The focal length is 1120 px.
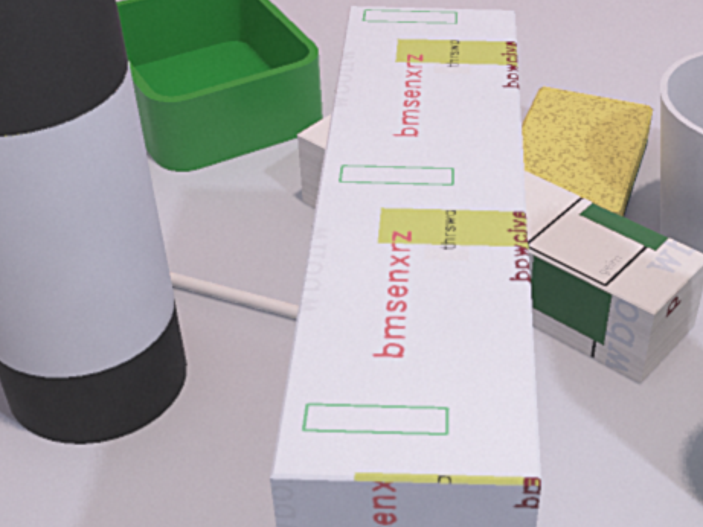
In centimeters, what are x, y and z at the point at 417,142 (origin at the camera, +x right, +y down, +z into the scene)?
(2.0, -3.7, 34.4)

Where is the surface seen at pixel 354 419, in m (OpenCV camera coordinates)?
(0.001, 0.036, 0.259)

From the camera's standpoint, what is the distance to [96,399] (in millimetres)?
451

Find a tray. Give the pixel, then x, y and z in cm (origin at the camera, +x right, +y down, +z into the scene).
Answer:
[212, 52], at (-8.4, -12.8, 69.8)

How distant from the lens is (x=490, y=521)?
0.253 meters

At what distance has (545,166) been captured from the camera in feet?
1.836

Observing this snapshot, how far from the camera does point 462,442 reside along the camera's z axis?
252mm

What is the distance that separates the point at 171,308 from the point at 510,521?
242 millimetres

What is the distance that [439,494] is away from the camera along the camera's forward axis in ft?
0.812

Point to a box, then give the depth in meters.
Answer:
[414,402], 0.262 meters

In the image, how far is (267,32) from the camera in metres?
0.668

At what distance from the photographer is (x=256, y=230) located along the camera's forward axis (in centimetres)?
56.9

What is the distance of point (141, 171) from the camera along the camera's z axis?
416 mm
